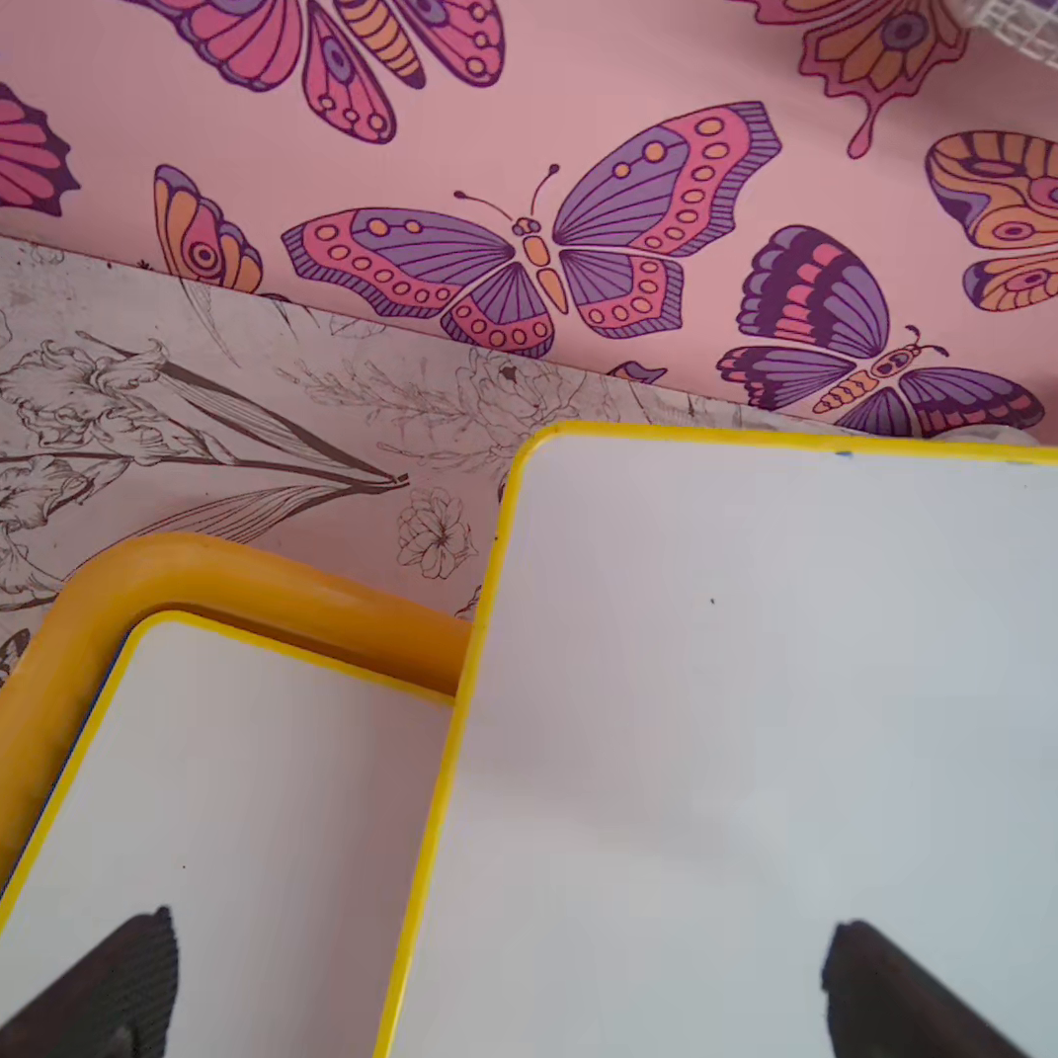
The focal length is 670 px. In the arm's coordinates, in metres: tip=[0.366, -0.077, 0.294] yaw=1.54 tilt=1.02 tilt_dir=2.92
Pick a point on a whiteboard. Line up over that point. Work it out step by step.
Whiteboard: at (847, 685)
Going straight down, the gripper lands at: (330, 979)
Error right in the picture: about 0.111 m
Error up in the picture: about 0.065 m
Picture right, in the arm's axes = (cos(yaw), sin(yaw)) = (cos(1.54), sin(1.54)) = (0.031, 1.000)
Picture up, in the arm's axes = (-sin(yaw), cos(yaw)) = (-1.000, 0.031)
Move = error right * picture right + error up * picture up = 0.111 * (0.031, 1.000) + 0.065 * (-1.000, 0.031) = (-0.062, 0.113) m
New position = tip + move = (0.366, -0.077) + (-0.062, 0.113) = (0.304, 0.036) m
Distance to move = sqrt((-0.062)^2 + 0.113^2) = 0.129 m
Already lined up (within 0.02 m)? 0.129 >= 0.02, so no
